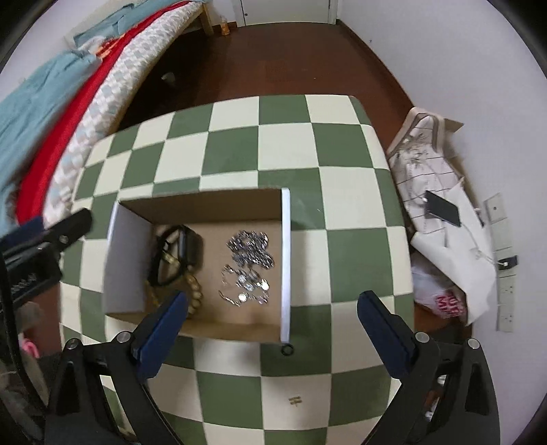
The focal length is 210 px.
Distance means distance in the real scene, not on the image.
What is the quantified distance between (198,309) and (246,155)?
19.7cm

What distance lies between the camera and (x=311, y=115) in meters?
0.273

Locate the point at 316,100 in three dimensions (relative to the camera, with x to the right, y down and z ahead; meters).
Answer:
(0.071, -0.211, 0.283)

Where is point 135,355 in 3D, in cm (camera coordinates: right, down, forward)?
(-5.1, 4.6, 5.6)

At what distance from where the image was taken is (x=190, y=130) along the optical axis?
28.2 centimetres

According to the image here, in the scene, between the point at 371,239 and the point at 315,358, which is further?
the point at 371,239

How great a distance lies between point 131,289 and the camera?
7.60 inches

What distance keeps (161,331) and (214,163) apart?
231 mm

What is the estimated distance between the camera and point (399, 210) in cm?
22.7

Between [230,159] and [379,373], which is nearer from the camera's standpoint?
[379,373]

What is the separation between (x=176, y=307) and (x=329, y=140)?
262 mm

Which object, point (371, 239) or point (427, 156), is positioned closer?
point (371, 239)

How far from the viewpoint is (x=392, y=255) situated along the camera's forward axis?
0.212m

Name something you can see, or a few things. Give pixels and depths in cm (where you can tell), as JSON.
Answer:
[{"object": "open cardboard box", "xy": [127, 264], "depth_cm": 19.0}, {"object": "dark phone", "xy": [441, 208], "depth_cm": 45.3}, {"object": "small black ring", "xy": [287, 349]}, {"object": "wooden bead bracelet", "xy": [195, 294]}, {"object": "black band", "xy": [181, 249]}]

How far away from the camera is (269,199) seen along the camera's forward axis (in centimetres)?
18.6

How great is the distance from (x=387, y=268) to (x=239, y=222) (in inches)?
6.88

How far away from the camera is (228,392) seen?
18.3 cm

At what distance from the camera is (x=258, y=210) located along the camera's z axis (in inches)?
8.20
